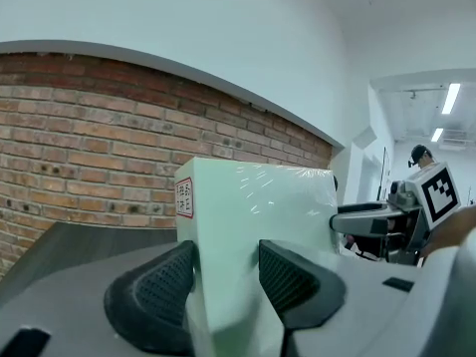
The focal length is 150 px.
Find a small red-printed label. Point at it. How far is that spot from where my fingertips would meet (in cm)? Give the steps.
Where the fingertips would meet: at (236, 236), depth ≈ 11.0 cm
Small red-printed label: at (183, 192), depth ≈ 11.9 cm
Forward = object depth − fingertip depth = 11.9 − 11.0 = 0.9 cm
Right of the fingertips ≈ -4.2 cm
Down from the fingertips ≈ -3.3 cm
Distance = √(forward² + right² + down²) = √(0.9² + (-4.2)² + (-3.3)²) = 5.4 cm
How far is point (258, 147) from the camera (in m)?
0.84
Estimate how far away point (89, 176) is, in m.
0.47
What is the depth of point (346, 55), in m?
1.17
